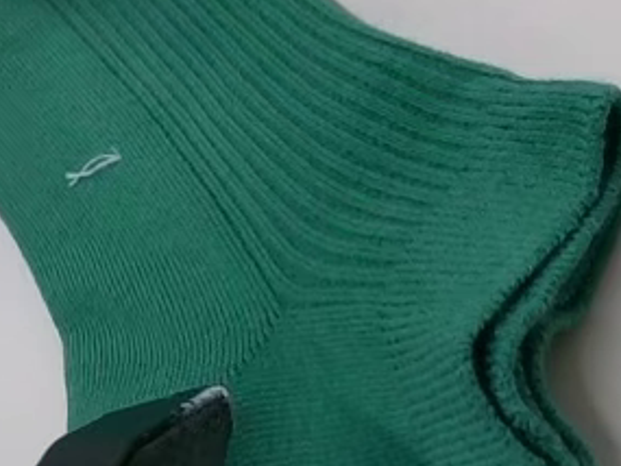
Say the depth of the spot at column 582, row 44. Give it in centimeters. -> 12.4 cm
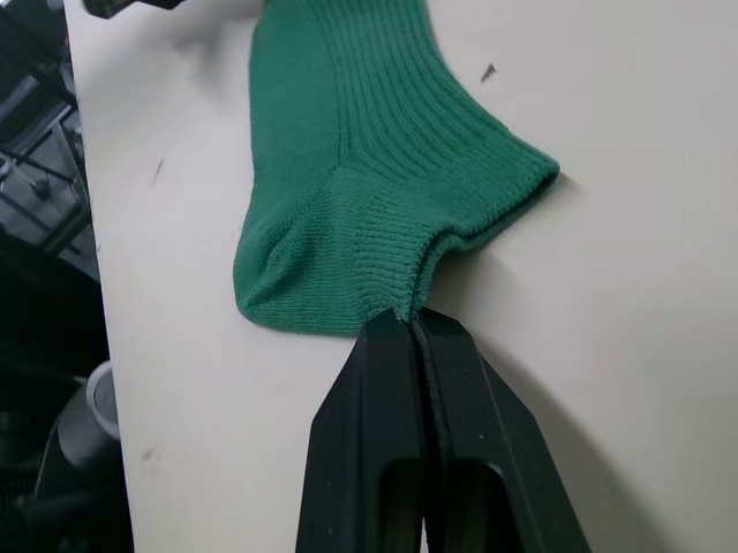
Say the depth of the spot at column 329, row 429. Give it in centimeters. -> 6.5 cm
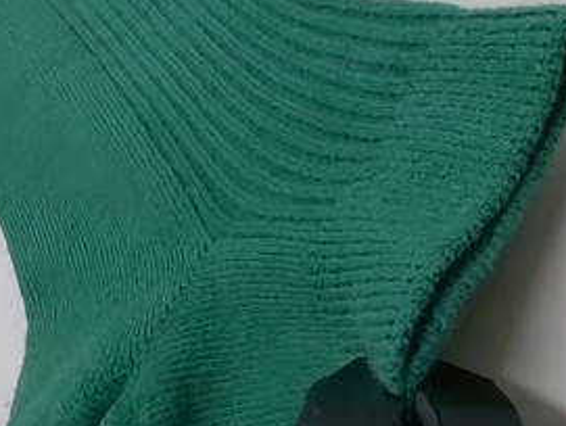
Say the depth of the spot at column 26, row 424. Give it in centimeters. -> 12.8 cm
